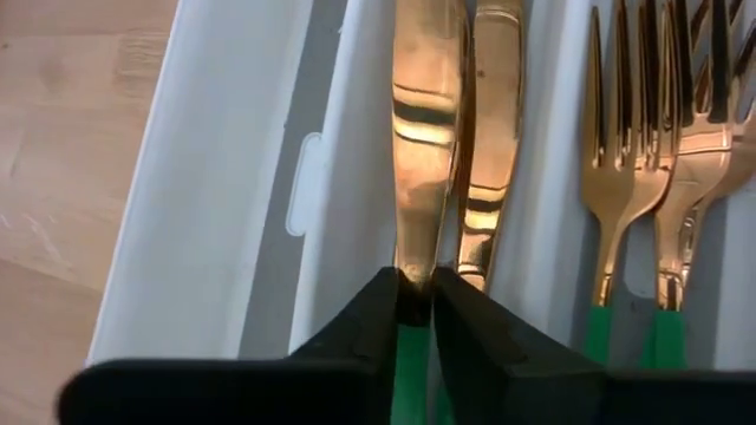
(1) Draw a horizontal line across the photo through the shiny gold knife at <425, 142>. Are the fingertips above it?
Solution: no
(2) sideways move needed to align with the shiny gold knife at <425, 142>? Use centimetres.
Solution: right 0.2
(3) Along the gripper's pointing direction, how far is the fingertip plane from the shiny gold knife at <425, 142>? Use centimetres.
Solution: 1.2
